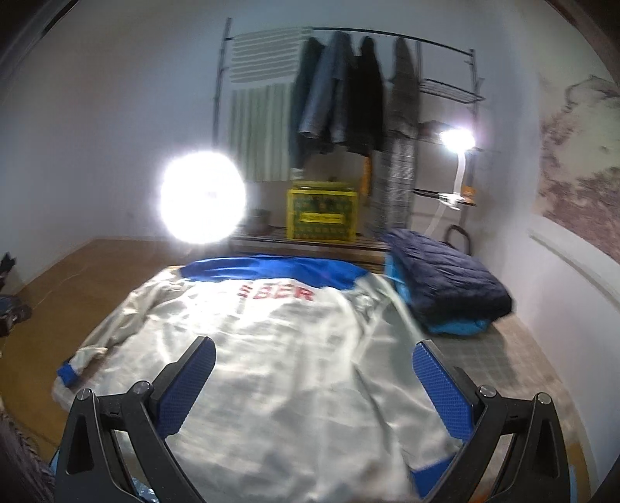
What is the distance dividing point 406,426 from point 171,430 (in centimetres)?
34.5

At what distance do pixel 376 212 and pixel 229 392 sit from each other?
91.0cm

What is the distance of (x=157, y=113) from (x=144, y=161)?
440 mm

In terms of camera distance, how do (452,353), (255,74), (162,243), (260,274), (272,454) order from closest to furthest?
(272,454)
(452,353)
(260,274)
(255,74)
(162,243)

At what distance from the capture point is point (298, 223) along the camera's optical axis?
1204mm

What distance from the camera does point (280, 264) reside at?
743 mm

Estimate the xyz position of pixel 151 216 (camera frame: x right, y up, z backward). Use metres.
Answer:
(-1.438, 0.470, -1.759)

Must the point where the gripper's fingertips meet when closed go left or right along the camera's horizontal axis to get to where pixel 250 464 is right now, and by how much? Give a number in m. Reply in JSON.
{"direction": "left", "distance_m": 0.082}

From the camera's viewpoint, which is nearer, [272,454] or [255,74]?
[272,454]

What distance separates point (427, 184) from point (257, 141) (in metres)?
1.079

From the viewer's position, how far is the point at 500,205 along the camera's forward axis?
119.9cm

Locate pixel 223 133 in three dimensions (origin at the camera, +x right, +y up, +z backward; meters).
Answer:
(-0.491, 0.754, -1.113)

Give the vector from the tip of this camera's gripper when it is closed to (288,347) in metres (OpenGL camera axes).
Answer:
(-0.046, -0.117, -0.316)

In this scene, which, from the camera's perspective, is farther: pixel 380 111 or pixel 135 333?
pixel 380 111

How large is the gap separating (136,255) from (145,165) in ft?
2.574

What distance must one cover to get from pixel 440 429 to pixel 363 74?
1.144m

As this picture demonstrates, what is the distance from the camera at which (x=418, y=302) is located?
465 mm

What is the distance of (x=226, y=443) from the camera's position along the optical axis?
0.828 ft

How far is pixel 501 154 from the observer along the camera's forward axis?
3.641 feet

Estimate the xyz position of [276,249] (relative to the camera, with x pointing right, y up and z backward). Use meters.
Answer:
(-0.185, 0.100, -1.266)

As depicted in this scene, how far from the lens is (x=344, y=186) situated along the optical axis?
1231mm

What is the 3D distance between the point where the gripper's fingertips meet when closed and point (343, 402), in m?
0.271

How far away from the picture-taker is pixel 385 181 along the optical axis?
0.935 m

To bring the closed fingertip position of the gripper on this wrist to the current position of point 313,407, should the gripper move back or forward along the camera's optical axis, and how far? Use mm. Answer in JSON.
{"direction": "forward", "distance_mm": 195}

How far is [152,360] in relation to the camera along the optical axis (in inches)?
15.04

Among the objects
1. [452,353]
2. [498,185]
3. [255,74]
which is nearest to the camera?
[452,353]

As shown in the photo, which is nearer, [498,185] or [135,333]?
[135,333]
